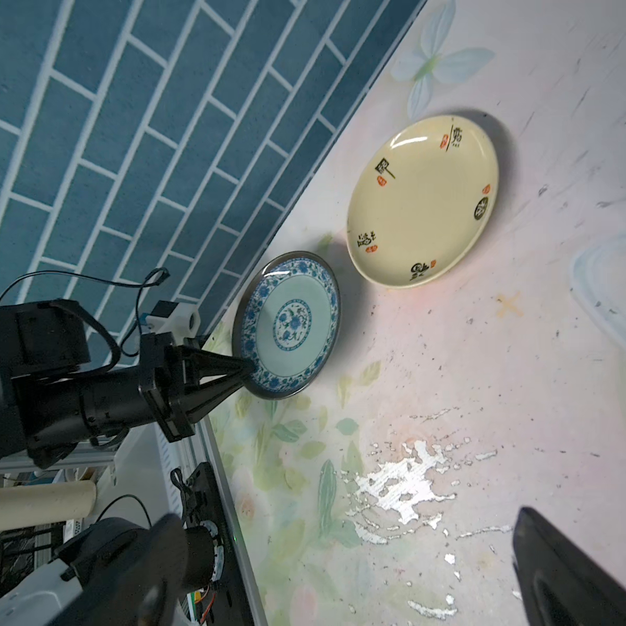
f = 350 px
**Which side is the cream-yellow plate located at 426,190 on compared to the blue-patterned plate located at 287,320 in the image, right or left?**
right

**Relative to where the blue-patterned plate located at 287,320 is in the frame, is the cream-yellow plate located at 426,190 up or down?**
up

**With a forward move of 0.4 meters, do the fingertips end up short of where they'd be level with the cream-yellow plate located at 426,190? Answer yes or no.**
no

